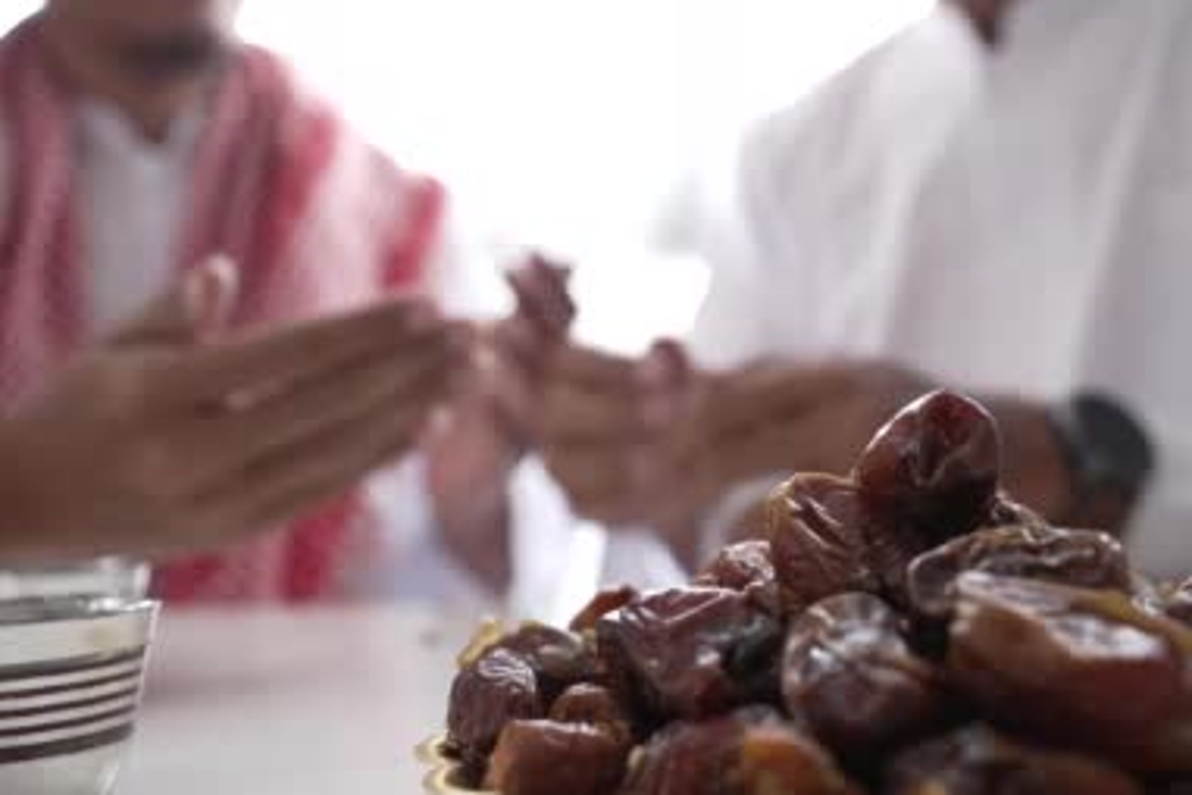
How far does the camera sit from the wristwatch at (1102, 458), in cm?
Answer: Roughly 64.7 centimeters.
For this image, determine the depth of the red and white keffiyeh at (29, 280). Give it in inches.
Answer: That's 34.5 inches.
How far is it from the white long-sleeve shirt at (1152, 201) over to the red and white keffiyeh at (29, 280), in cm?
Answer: Roughly 58.5 centimeters.
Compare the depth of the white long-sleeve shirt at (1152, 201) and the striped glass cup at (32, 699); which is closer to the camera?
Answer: That's the striped glass cup.
